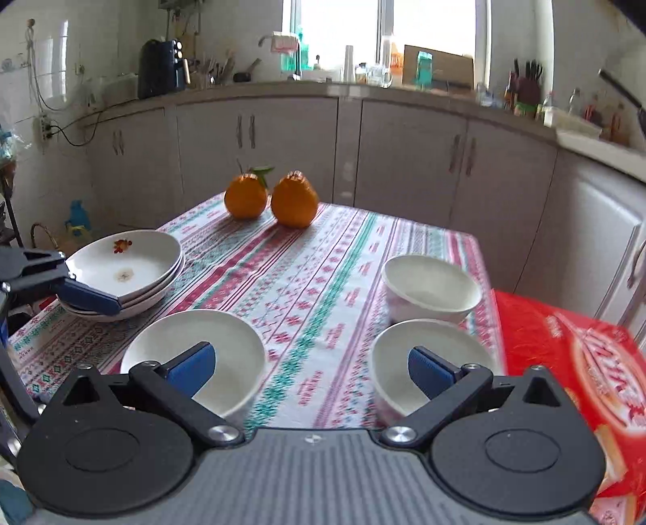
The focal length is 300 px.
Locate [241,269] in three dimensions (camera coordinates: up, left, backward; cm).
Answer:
(1.1, 9.7, -40.4)

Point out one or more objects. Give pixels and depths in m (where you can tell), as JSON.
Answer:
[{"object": "plain white bowl", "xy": [230, 343], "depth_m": 0.237}, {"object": "red box", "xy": [573, 363]}]

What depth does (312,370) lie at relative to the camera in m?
0.268

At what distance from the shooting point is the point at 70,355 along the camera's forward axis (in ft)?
0.798

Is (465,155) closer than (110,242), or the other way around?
(110,242)

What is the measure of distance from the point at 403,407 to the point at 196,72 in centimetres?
183.8

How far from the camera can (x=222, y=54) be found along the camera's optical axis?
1.337 metres

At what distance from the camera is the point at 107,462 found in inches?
1.46

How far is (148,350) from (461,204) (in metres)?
1.106

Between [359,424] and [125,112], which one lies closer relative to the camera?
[359,424]

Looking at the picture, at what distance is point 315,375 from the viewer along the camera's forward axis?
0.262 metres

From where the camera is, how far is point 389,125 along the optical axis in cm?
95.1

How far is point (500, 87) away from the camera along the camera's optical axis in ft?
3.496

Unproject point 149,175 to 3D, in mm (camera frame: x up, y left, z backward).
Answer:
(538, 871, -1368)

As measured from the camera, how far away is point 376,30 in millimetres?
1186

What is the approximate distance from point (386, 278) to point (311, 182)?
0.939 meters

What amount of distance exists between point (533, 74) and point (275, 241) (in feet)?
4.937

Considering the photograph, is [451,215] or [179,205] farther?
[179,205]
